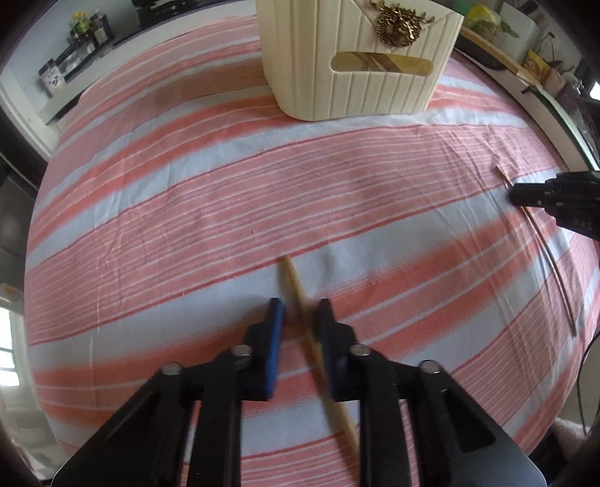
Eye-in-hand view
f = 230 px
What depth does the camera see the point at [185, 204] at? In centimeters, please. 14.5 centimeters.
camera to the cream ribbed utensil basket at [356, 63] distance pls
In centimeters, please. 12.4 centimeters.
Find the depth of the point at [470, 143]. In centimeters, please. 17.4 centimeters.
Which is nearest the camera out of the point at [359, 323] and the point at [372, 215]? The point at [359, 323].
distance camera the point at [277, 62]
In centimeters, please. 13.8 centimeters.
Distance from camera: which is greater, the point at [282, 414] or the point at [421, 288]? The point at [421, 288].
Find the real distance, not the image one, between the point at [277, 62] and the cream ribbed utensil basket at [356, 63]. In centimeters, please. 6.2 centimeters.
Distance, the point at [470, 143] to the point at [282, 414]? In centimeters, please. 28.3 centimeters.
